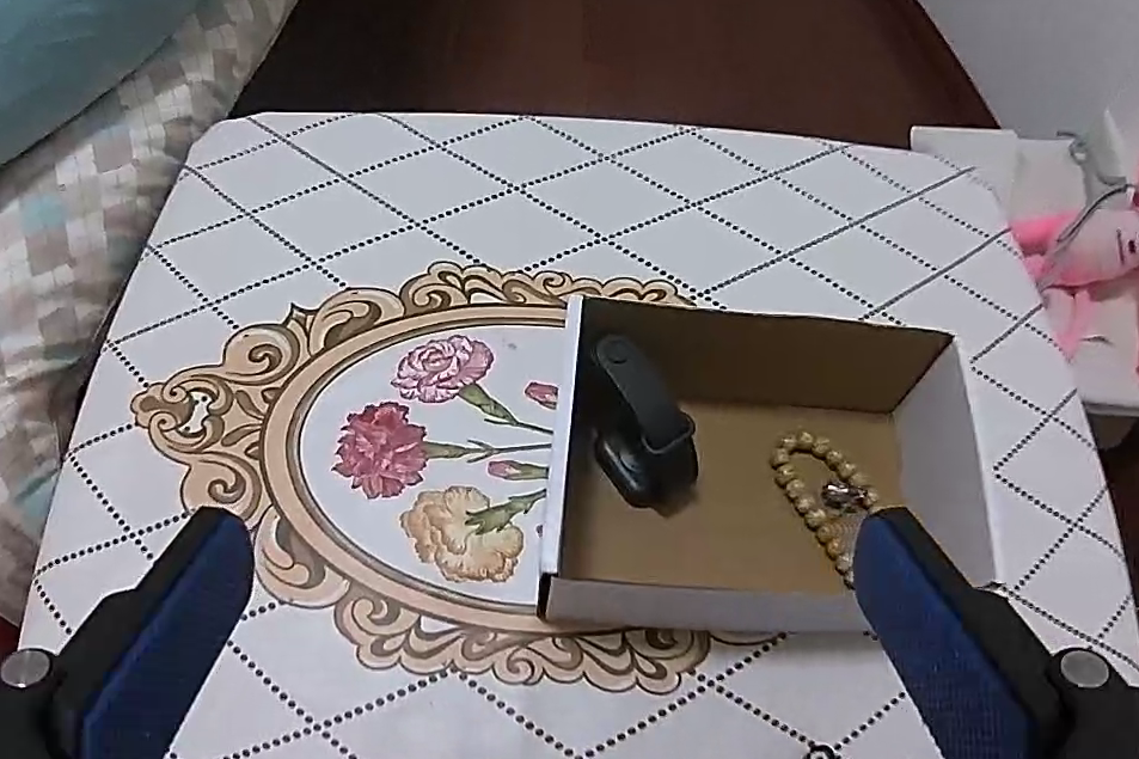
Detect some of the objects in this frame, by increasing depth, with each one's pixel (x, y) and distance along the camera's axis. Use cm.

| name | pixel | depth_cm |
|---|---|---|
| black smartwatch | [644, 444] | 28.7 |
| white cardboard box | [732, 555] | 30.0 |

